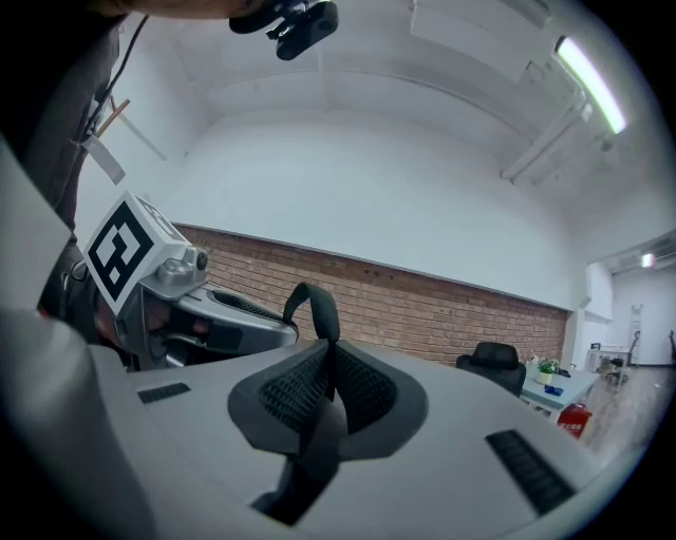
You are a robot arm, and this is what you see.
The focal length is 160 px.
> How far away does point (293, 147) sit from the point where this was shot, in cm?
Roughly 125.2 cm
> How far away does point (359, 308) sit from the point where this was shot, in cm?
Roughly 110.1 cm
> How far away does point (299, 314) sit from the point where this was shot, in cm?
Roughly 109.8 cm
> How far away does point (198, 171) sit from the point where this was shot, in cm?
Roughly 127.0 cm
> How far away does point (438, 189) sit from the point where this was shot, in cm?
Roughly 114.7 cm
